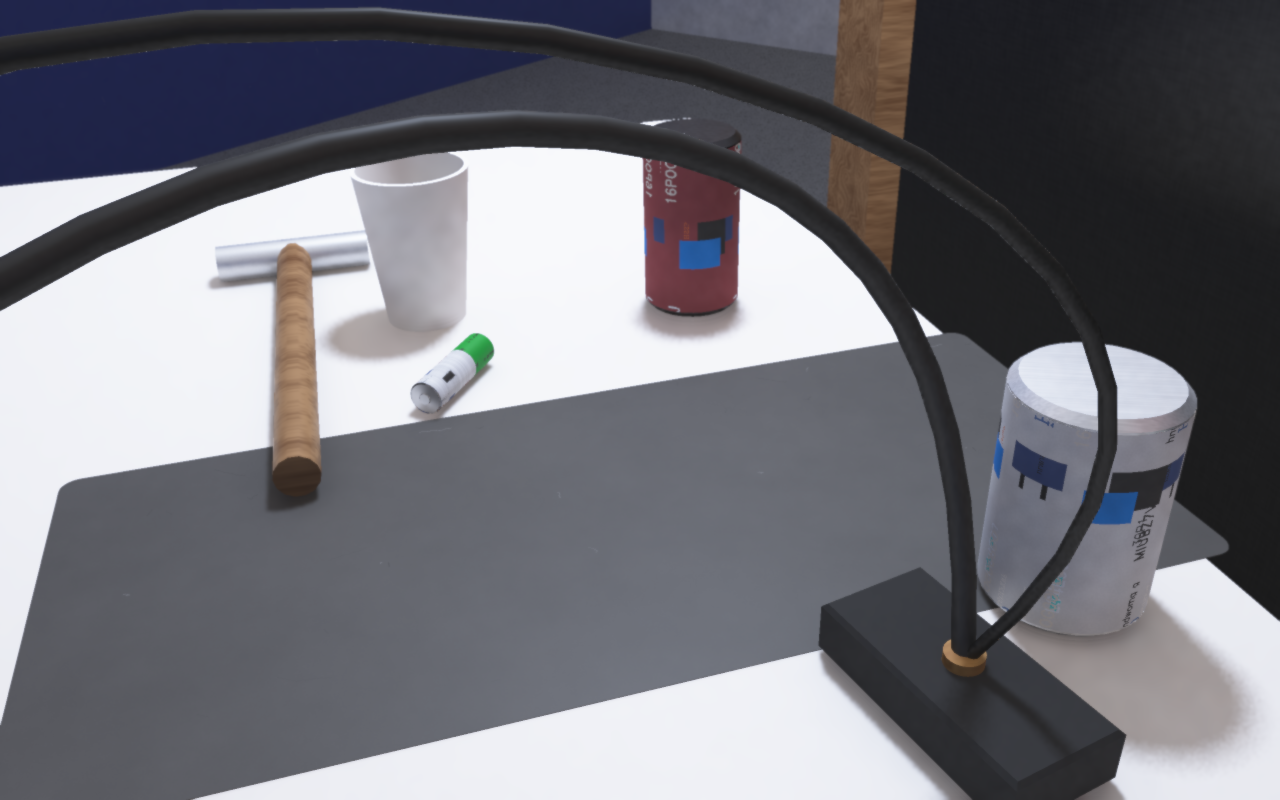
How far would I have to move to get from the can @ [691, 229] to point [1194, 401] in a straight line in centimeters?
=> About 36.7 centimeters
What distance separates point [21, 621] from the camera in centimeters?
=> About 52.0 centimeters
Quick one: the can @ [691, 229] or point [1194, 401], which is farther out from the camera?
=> The can @ [691, 229]
